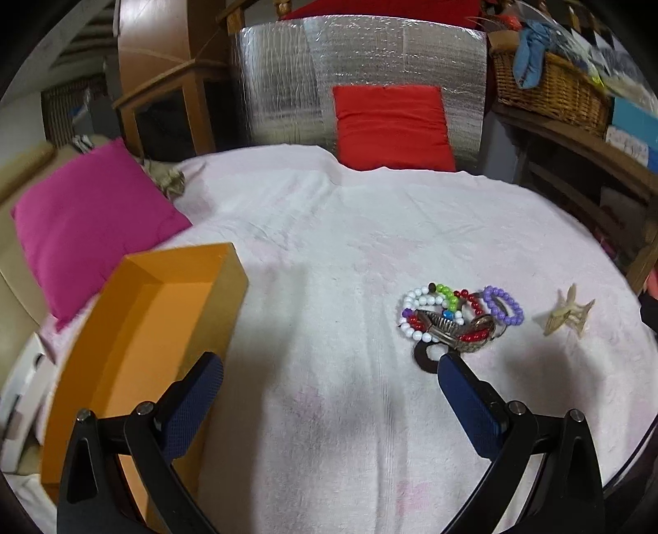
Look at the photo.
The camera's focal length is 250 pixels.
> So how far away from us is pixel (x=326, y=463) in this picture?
15.8 centimetres
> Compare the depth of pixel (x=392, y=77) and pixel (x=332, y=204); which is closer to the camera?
Pixel (x=332, y=204)
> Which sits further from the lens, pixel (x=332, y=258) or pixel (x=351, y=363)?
Pixel (x=332, y=258)
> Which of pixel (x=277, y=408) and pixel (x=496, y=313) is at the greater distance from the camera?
Pixel (x=496, y=313)
